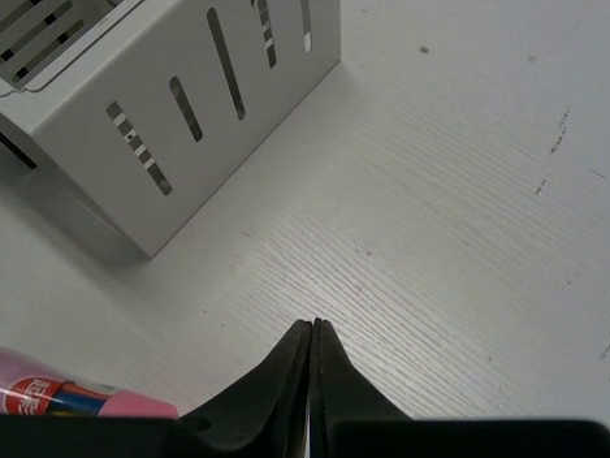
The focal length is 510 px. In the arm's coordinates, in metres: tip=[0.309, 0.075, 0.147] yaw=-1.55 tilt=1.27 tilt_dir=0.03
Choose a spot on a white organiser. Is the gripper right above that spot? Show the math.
White organiser: at (177, 74)
Going straight down, the gripper lands at: (328, 401)
Gap right in the picture: about -0.066 m
Gap up in the picture: about 0.131 m
Picture right, in the arm's axes = (cos(yaw), sin(yaw)) = (cos(-1.55), sin(-1.55)) = (0.021, -1.000)
Picture up, in the arm's axes = (-sin(yaw), cos(yaw)) = (1.000, 0.021)
Move = gap right * picture right + gap up * picture up = -0.066 * (0.021, -1.000) + 0.131 * (1.000, 0.021) = (0.130, 0.069) m
New position = tip + move = (0.309, 0.075) + (0.130, 0.069) = (0.439, 0.144) m
Length of the move = sqrt(0.130^2 + 0.069^2) = 0.147 m
Lined up (within 0.02 m)? 0.147 >= 0.02, so no
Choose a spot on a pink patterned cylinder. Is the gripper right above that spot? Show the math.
Pink patterned cylinder: at (34, 397)
Going straight down, the gripper lands at: (328, 401)
Gap right in the picture: about -0.138 m
Gap up in the picture: about -0.005 m
Picture right, in the arm's axes = (cos(yaw), sin(yaw)) = (cos(-1.55), sin(-1.55)) = (0.021, -1.000)
Picture up, in the arm's axes = (-sin(yaw), cos(yaw)) = (1.000, 0.021)
Move = gap right * picture right + gap up * picture up = -0.138 * (0.021, -1.000) + (-0.005) * (1.000, 0.021) = (-0.008, 0.138) m
New position = tip + move = (0.309, 0.075) + (-0.008, 0.138) = (0.301, 0.213) m
Length of the move = sqrt((-0.008)^2 + 0.138^2) = 0.138 m
Lined up (within 0.02 m)? 0.138 >= 0.02, so no
